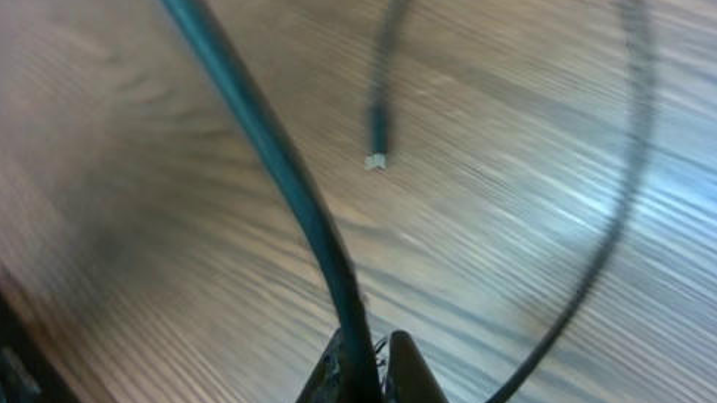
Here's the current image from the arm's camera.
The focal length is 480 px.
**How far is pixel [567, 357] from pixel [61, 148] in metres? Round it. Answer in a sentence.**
The actual distance between pixel [567, 357] and pixel [61, 148] is close to 0.38 metres.

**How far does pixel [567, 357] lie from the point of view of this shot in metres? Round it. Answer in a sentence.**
From the viewpoint of this photo, pixel [567, 357] is 0.20 metres away.

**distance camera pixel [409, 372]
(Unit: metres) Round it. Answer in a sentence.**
The estimated depth of pixel [409, 372] from the camera is 0.07 metres.

